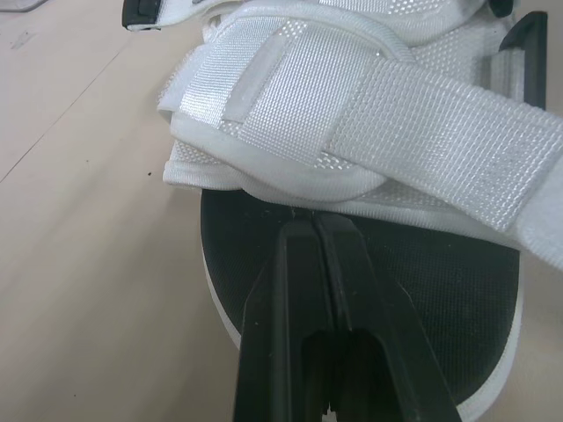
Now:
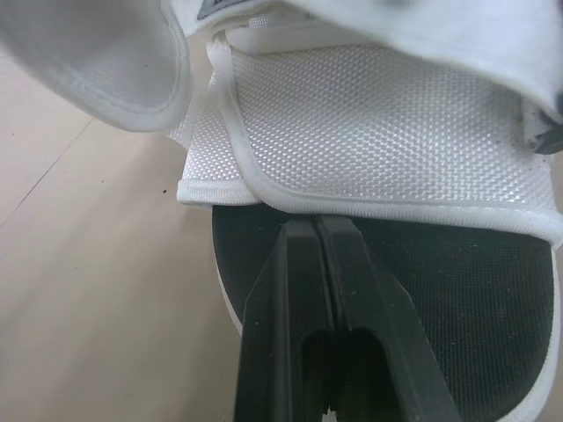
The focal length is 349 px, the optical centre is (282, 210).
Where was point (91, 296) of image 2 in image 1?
[76, 275]
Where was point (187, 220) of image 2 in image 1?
[174, 201]
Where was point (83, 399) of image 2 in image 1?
[67, 374]
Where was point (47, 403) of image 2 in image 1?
[31, 379]
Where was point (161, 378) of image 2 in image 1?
[146, 354]
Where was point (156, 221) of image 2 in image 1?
[142, 201]
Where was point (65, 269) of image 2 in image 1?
[49, 248]
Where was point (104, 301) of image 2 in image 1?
[89, 280]
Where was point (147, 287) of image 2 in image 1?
[133, 267]
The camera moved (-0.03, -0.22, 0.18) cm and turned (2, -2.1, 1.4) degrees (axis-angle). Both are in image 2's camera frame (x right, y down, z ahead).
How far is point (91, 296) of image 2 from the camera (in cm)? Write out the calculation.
In image 1: (76, 275)
Lens distortion: small
Without the rotation = (76, 275) rotated by (-2, 2.1, -1.4) degrees = (93, 291)
Shift in y = 291 - 296 = -5 px, too small to triangulate
Depth by eye: about 15.4 cm
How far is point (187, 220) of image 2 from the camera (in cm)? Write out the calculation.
In image 1: (174, 201)
Lens distortion: small
Without the rotation = (174, 201) rotated by (-2, 2.1, -1.4) degrees = (188, 216)
Shift in y = 216 - 220 = -4 px, too small to triangulate
Depth by eye: about 16.6 cm
